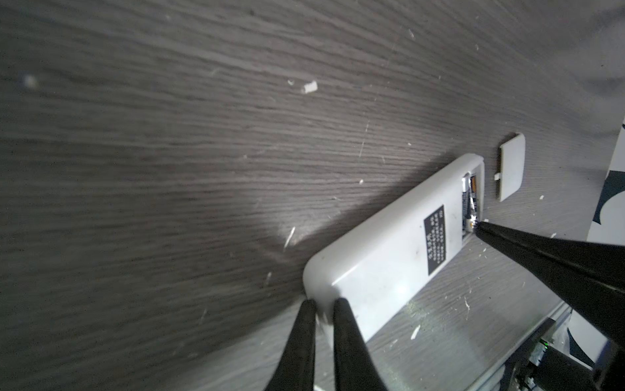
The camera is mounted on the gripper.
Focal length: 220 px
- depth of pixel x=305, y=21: 8 cm
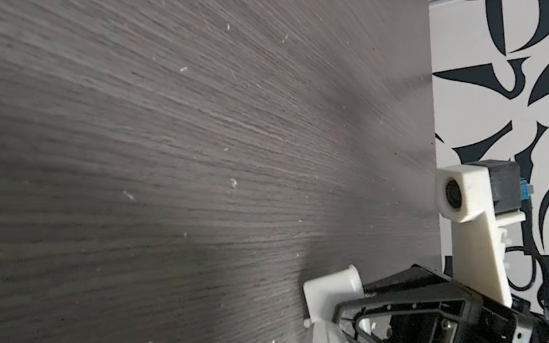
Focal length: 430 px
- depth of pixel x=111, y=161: 15 cm
